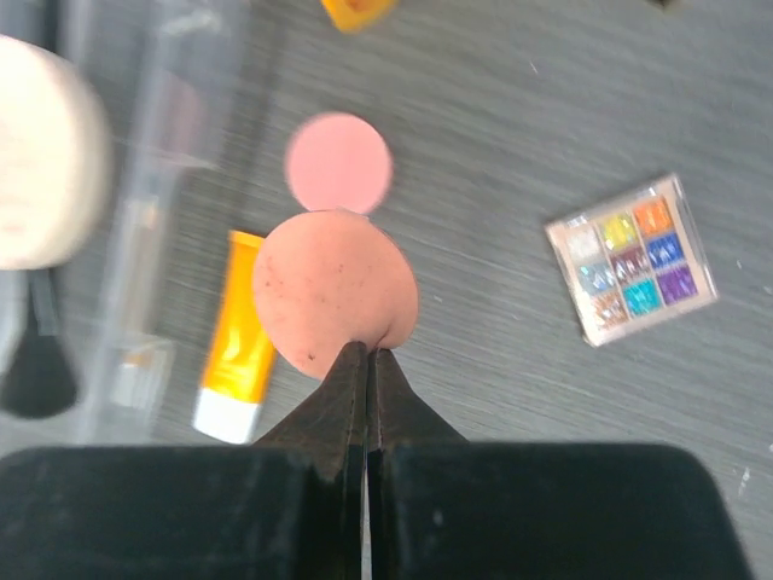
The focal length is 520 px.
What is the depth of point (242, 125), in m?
0.288
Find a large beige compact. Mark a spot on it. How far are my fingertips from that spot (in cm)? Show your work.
Where the fingertips would meet: pixel (367, 360), depth ≈ 14.9 cm
Large beige compact: pixel (12, 141), depth ≈ 19.2 cm
Forward = object depth - fingertip depth = 19.2 - 14.9 = 4.3 cm
Right of the fingertips ≈ -13.2 cm
Down from the fingertips ≈ -7.5 cm
Straight-line distance = √(forward² + right² + down²) = √(4.3² + (-13.2)² + (-7.5)²) = 15.8 cm
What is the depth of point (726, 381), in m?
0.291
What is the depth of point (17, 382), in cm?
22.8
